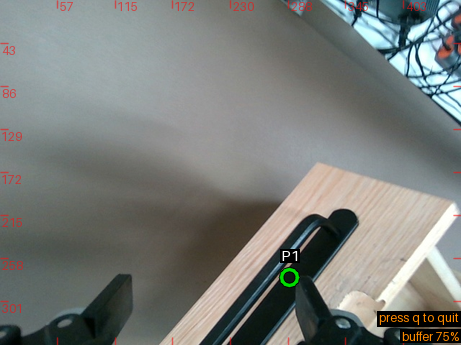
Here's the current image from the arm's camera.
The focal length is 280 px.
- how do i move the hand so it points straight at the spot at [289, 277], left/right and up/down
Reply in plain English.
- The planar move that aligns the end effector with the spot at [289, 277] is 55 mm to the right and 31 mm down.
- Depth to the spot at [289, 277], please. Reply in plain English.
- The z-distance from the camera to the spot at [289, 277] is 209 mm.
